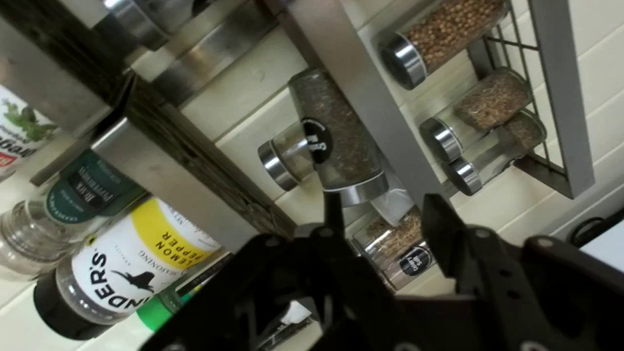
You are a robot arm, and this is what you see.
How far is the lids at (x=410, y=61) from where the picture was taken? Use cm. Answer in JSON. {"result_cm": 25.4}
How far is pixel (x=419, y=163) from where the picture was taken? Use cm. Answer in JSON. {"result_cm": 25.4}
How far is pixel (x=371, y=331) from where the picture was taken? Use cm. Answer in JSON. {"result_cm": 7.4}
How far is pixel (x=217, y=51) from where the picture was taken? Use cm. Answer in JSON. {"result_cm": 25.3}
